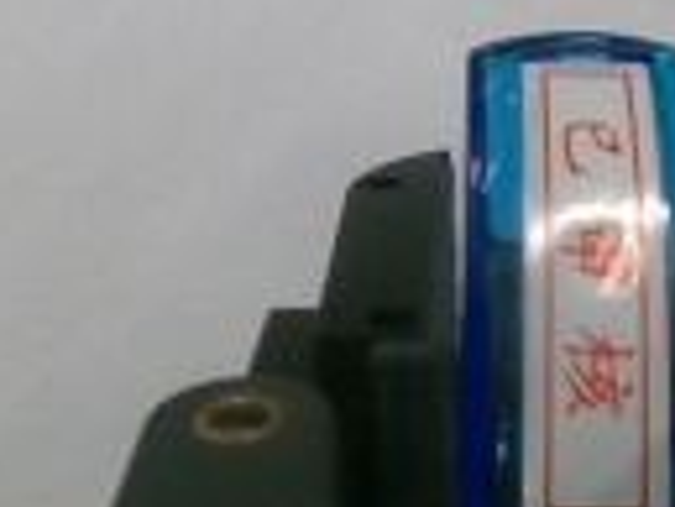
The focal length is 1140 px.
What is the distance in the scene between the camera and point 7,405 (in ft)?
0.546

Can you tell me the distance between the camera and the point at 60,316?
0.567ft

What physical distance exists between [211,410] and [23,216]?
10.9cm

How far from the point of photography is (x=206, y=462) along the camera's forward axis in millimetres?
75

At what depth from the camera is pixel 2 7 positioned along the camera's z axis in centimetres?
20.3

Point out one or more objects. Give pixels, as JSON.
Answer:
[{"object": "blue stamp", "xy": [593, 347]}]

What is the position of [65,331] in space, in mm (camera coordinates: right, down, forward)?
(-39, 12, 171)

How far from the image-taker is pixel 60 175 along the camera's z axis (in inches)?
7.31

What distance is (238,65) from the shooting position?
0.634 feet

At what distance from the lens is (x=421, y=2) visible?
197mm

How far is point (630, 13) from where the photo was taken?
0.192 metres

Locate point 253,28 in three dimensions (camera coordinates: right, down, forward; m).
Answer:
(-0.013, -0.037, 0.197)

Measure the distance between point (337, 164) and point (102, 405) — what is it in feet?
0.169
